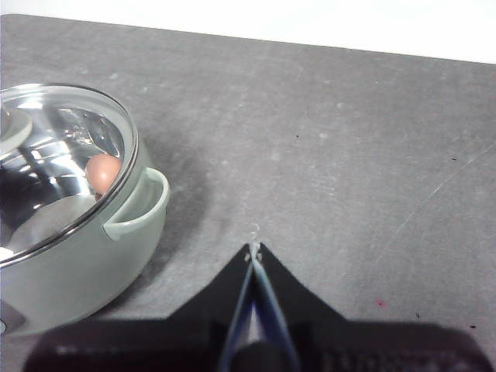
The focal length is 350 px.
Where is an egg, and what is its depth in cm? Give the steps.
Pixel: (102, 170)
Endpoints: (92, 187), (109, 155)
Size in the image = √((109 - 92)² + (187 - 155)²) = 36 px
Actual size ≈ 4.1 cm
Depth = focal length × actual size / size in the image = 350 × 4.1 / 36 = 39.9 cm
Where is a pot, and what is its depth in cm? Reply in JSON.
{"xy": [78, 244], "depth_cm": 28.1}
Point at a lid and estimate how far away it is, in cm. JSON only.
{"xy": [57, 125], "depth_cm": 40.6}
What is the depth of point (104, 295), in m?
0.34
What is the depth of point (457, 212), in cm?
43.9
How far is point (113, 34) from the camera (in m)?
0.77
